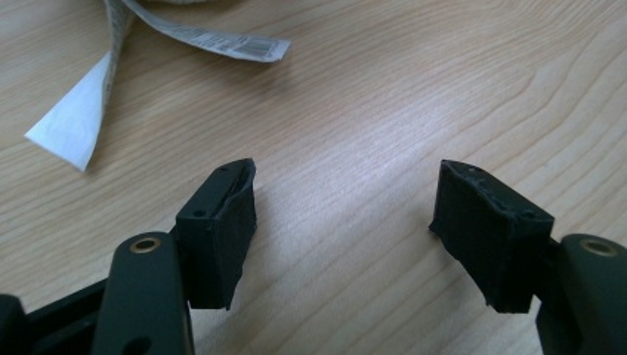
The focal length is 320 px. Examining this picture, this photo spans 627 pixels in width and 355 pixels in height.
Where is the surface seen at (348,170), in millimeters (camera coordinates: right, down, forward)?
(12, -2, 115)

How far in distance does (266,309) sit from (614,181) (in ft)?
0.426

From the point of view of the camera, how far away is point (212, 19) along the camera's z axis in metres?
0.143

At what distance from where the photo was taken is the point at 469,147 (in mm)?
119

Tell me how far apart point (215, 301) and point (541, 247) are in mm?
69

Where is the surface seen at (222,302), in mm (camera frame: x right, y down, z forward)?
(-20, 27, 70)

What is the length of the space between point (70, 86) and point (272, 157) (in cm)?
8.9

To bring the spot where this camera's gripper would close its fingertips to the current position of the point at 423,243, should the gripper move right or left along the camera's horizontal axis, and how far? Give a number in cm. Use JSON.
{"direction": "right", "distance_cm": 2.7}

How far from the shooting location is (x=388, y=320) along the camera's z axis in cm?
9.7

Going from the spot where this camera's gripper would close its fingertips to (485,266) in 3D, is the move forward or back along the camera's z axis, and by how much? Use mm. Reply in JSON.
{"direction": "back", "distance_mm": 41}

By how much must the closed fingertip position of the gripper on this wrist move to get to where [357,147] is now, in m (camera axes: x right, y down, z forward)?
(0.006, -0.019, 0.005)

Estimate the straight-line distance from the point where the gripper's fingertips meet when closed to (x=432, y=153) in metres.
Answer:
0.038

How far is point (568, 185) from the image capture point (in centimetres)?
11.4

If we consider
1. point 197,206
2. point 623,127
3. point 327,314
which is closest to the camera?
point 197,206

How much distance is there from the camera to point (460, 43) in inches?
5.47

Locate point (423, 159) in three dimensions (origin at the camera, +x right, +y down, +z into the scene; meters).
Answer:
(0.040, -0.007, 0.117)

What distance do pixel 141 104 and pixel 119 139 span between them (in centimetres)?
1.7

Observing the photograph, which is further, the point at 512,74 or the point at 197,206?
the point at 512,74

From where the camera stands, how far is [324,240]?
106 mm

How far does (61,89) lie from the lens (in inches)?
5.02

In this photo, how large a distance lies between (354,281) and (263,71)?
0.089 metres

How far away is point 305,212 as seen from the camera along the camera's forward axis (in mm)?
109

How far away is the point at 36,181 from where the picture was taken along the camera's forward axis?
11.2 centimetres

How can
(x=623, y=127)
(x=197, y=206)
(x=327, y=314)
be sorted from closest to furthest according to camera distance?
(x=197, y=206) < (x=327, y=314) < (x=623, y=127)

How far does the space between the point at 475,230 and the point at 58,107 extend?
150 mm

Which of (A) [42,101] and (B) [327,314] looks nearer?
(B) [327,314]

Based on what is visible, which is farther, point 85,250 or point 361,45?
point 361,45
